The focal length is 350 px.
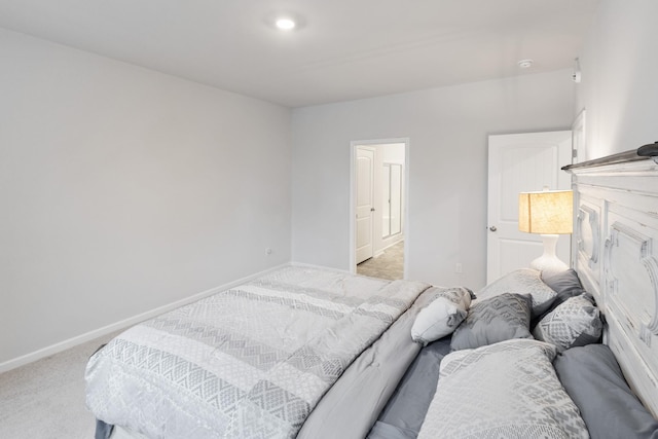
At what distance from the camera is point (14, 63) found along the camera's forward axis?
2615 millimetres

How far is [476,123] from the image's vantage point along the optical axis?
4.04 meters

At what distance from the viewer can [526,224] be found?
8.04 ft

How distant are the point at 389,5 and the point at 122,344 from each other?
2513mm

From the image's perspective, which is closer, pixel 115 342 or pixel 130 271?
pixel 115 342

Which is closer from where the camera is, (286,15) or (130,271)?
(286,15)

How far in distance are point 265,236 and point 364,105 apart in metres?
2.31

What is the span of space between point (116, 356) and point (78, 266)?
1835 mm

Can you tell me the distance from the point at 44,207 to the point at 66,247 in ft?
1.22

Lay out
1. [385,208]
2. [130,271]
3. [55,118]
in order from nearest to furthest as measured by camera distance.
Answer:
1. [55,118]
2. [130,271]
3. [385,208]

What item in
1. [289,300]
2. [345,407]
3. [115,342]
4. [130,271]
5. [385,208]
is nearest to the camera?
[345,407]

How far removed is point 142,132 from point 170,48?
0.91 m

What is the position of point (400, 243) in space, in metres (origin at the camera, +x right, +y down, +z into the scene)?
(1.64, 0.54, 8.06)

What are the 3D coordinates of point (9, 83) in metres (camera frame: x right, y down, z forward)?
(-2.37, -1.01, 2.60)

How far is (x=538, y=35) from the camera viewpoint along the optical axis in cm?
276

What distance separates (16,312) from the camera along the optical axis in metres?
2.71

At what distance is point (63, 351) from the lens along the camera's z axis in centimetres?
296

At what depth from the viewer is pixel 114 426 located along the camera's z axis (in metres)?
1.77

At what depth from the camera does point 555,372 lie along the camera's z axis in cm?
109

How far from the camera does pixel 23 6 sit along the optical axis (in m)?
2.26

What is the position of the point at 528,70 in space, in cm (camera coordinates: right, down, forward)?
(206, -153, 360)

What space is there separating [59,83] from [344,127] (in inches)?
127

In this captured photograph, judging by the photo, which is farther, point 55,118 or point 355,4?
point 55,118
